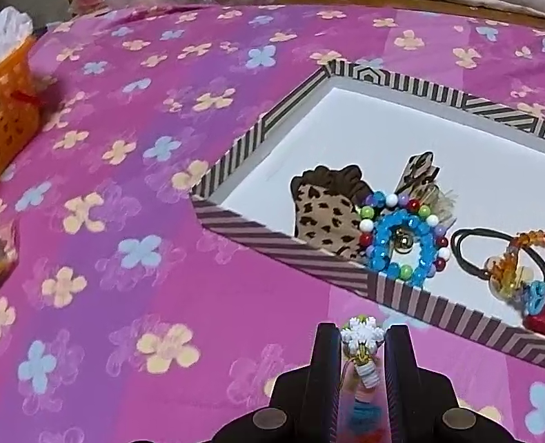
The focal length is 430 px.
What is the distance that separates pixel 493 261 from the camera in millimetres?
269

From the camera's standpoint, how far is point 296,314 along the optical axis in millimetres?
274

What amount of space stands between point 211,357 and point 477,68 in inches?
16.46

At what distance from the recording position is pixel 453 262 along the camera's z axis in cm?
28.0

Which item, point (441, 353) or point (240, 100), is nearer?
point (441, 353)

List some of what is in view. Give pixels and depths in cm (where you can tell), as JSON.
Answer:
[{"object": "striped-rim tray", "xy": [421, 301], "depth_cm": 23.8}, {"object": "pink flowered cover", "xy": [90, 339], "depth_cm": 28.1}, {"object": "leopard hair clip", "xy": [324, 208], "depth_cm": 28.3}, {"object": "blue bead bracelet", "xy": [403, 239]}]

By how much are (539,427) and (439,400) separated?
0.182 m

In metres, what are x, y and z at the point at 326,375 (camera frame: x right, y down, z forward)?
(0.012, 0.036, 0.093)

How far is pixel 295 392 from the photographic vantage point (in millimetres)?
90

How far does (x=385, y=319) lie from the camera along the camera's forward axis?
0.260m

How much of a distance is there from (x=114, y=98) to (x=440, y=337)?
46.1cm

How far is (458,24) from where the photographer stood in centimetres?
54.3

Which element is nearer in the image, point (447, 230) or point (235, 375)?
point (235, 375)

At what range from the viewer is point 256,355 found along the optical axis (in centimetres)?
25.8

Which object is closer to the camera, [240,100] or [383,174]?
[383,174]

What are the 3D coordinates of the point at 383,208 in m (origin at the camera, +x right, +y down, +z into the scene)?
(0.078, -0.010, 0.292)

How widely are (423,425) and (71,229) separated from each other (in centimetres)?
35.0

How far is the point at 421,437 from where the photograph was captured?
7.2 centimetres
